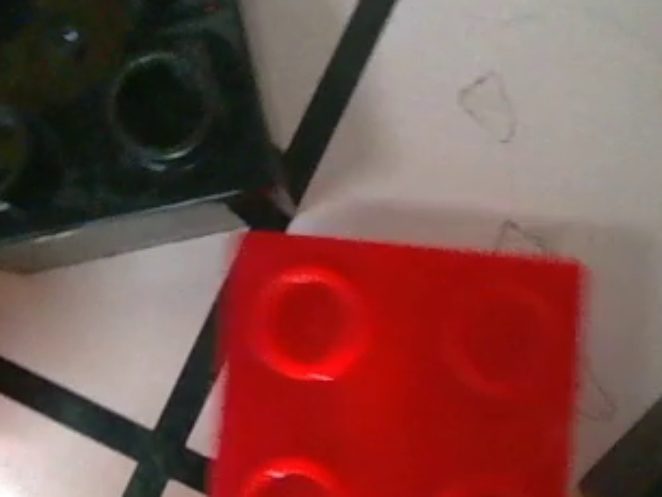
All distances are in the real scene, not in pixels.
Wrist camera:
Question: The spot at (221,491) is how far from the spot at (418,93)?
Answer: Best guess: 0.048 metres.

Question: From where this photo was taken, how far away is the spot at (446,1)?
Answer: Roughly 0.097 metres.

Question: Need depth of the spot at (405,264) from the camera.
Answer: 0.074 metres, roughly.

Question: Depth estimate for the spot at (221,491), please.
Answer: Roughly 0.073 metres from the viewpoint.

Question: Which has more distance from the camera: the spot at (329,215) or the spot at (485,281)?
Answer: The spot at (329,215), I'd say.

